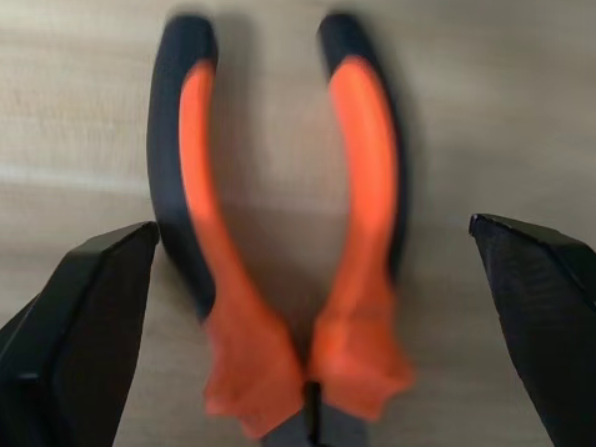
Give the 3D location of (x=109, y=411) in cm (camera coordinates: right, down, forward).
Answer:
(-2.9, 2.9, 7.5)

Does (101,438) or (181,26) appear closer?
(101,438)

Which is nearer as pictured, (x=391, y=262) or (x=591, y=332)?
(x=591, y=332)

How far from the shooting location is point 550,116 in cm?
13.8

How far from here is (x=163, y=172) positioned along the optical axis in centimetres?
10.4

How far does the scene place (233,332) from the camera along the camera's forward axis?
9.8 centimetres

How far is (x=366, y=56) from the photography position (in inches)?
4.74

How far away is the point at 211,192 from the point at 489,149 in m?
0.076

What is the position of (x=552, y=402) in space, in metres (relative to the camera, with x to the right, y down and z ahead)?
(0.040, 0.028, 0.080)

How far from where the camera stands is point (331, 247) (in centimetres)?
11.9

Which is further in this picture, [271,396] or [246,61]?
[246,61]

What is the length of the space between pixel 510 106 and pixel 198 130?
8.6 cm

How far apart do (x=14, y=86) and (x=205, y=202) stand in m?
0.058

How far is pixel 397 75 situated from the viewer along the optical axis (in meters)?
0.130

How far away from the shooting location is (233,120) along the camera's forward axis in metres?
0.121

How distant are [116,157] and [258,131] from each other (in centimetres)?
3.5

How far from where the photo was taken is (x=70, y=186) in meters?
0.111

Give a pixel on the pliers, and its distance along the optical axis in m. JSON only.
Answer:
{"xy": [359, 321], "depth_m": 0.103}
